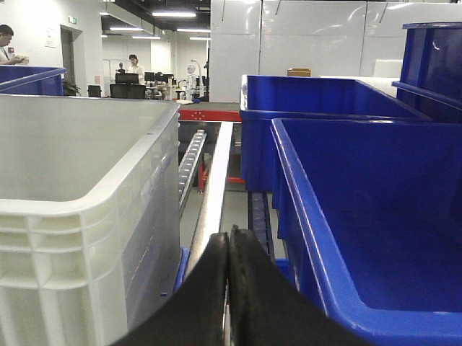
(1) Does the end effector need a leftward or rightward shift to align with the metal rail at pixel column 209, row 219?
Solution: I'm going with left.
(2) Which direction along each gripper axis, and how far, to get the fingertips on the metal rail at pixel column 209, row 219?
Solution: Shift 0.028 meters left, 0.216 meters down and 0.386 meters forward.
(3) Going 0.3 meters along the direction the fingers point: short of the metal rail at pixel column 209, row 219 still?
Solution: Yes.
